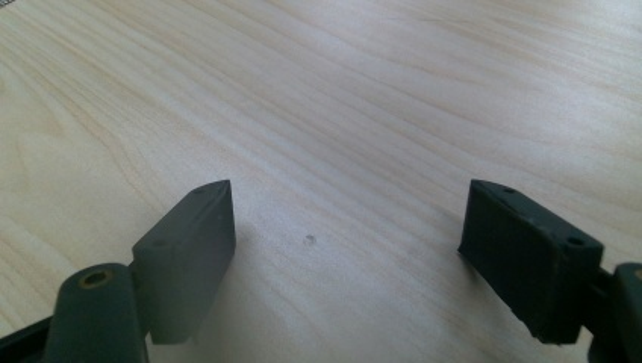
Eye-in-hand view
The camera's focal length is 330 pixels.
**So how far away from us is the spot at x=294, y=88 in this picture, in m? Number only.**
0.137

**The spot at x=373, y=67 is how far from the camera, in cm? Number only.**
14.4

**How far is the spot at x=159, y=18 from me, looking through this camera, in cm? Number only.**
16.1

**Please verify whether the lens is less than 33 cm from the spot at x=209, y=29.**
Yes.

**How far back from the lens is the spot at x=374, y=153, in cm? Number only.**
12.1

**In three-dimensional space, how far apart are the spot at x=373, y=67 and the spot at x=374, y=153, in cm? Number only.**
4.6

